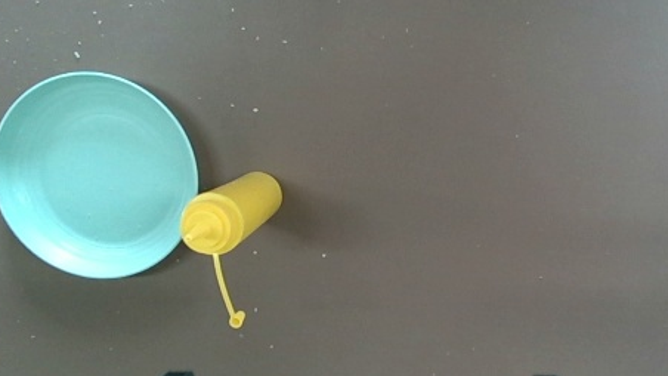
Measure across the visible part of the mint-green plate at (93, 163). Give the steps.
Actual span ≈ 19.6 cm
Opposite edges: (59, 267), (125, 80)
Span in the image = √((125 − 59)² + (267 − 80)²) = 198 px
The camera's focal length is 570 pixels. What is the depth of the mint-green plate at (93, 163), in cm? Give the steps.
Depth = focal length × actual span / span in the image = 570 × 19.6 / 198 = 56.4 cm
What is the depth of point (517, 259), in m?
0.57
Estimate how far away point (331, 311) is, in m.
0.58
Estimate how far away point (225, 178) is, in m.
0.56
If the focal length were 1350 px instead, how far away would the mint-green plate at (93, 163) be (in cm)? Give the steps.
Depth = focal length × actual span / span in the image = 1350 × 19.6 / 198 = 133.6 cm
